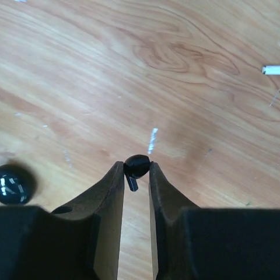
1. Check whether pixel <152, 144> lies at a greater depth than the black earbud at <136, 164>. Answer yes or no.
yes
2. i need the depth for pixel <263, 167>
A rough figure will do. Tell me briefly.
The z-distance from the camera to pixel <263, 167> is 0.19 m.
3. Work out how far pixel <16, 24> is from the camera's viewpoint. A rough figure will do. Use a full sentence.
In this image, the depth of pixel <16, 24> is roughly 0.19 m.
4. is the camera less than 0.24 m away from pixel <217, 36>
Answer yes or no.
yes
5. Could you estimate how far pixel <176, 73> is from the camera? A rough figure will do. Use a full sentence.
In this image, the depth of pixel <176, 73> is roughly 0.18 m.
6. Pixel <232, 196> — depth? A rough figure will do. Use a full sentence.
From the look of it, pixel <232, 196> is 0.21 m from the camera.
